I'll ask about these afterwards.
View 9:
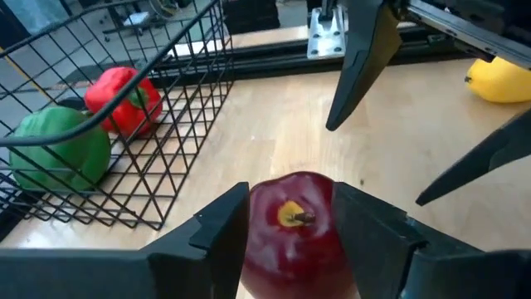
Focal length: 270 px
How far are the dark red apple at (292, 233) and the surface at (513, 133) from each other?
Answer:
10.3 cm.
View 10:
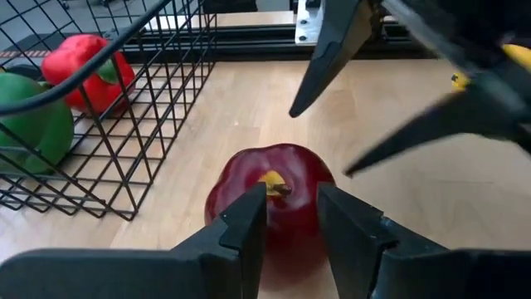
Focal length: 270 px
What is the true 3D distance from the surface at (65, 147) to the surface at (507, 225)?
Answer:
35.2 cm.
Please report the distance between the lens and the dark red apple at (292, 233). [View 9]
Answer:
11.4 cm.
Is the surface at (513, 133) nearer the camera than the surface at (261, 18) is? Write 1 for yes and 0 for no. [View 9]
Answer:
1
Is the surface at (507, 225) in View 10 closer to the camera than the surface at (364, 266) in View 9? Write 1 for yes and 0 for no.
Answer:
0
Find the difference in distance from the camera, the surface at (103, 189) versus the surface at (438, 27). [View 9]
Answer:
13.7 cm.
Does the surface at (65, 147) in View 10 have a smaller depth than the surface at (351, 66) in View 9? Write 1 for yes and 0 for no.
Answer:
0
